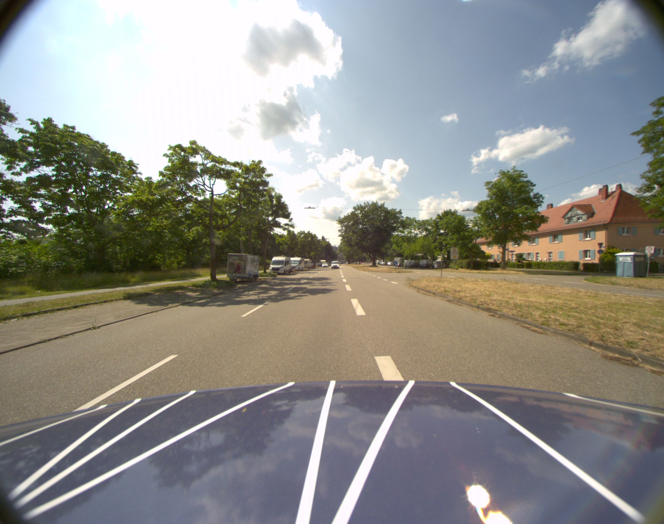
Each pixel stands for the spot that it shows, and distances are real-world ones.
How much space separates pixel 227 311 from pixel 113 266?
24937mm

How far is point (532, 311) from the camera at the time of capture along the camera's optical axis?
22.3 feet

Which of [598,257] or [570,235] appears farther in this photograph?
[570,235]

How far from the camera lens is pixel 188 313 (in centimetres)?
859

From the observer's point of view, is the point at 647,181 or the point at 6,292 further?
the point at 647,181

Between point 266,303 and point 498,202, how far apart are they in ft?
107

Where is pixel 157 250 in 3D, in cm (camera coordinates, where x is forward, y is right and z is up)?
(2643, -1994, 162)

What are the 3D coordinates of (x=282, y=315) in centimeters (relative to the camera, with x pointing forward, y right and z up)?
(765, -166, -166)

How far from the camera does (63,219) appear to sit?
20.5 m

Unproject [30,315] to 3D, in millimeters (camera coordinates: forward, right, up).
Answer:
(7290, -9462, -1598)

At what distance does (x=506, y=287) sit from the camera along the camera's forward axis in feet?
41.7

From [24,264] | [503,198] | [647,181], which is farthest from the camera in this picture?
[503,198]

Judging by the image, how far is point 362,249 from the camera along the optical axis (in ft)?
186

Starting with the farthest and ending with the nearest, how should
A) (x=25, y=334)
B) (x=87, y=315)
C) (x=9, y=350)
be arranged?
(x=87, y=315) > (x=25, y=334) > (x=9, y=350)

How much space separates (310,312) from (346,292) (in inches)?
224

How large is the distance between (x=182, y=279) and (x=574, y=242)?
5199 cm

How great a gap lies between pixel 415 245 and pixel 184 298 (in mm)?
66890

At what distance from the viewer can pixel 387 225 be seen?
54289mm

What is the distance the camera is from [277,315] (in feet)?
25.0

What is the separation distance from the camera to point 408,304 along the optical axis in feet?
30.6

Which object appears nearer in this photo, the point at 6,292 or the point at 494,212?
the point at 6,292

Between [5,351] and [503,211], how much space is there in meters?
37.8

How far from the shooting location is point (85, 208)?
2227 centimetres
